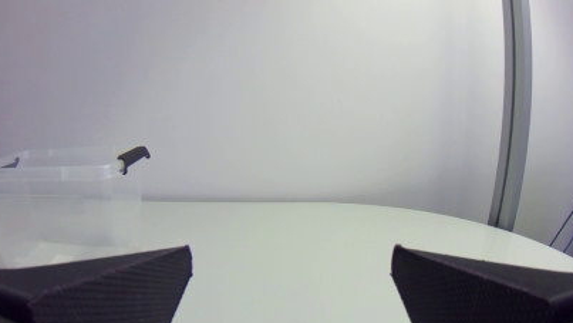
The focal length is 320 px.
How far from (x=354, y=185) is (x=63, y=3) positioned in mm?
973

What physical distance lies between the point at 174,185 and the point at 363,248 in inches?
19.79

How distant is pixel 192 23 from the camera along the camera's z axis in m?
0.724

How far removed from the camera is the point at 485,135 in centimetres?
82.2

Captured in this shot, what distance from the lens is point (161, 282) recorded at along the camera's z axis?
3.11 inches

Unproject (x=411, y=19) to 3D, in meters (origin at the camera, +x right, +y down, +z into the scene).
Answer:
(0.326, -0.378, 0.750)

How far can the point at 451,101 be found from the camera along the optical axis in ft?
2.617

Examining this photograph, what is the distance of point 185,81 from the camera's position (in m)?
0.751

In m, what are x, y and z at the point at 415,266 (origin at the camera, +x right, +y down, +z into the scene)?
(0.037, 0.030, 0.084)

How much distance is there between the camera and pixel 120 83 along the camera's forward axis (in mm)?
739

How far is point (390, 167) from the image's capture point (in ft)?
2.700

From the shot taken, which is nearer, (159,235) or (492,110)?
(159,235)

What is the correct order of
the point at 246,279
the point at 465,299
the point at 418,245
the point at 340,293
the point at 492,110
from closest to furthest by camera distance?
the point at 465,299
the point at 340,293
the point at 246,279
the point at 418,245
the point at 492,110

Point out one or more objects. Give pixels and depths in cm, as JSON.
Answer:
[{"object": "container", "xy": [57, 195], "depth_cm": 34.1}]

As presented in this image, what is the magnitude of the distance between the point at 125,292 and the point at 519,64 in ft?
2.501

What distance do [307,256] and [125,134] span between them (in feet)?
1.853

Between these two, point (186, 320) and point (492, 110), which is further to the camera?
point (492, 110)

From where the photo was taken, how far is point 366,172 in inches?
32.37
